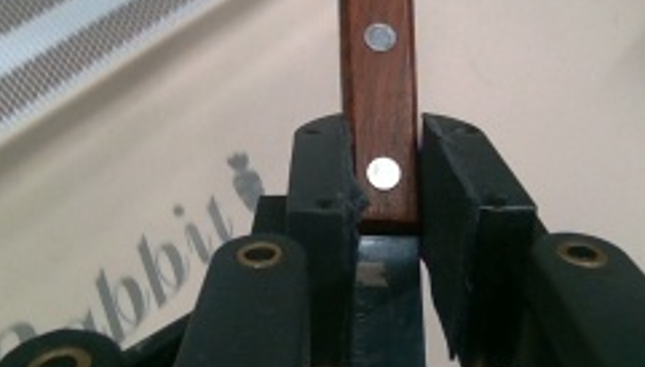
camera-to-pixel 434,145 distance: 9.2 centimeters
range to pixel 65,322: 14.4 centimeters
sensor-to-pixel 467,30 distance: 22.0 centimeters
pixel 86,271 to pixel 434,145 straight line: 10.1 centimeters
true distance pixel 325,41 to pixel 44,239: 10.7 centimeters
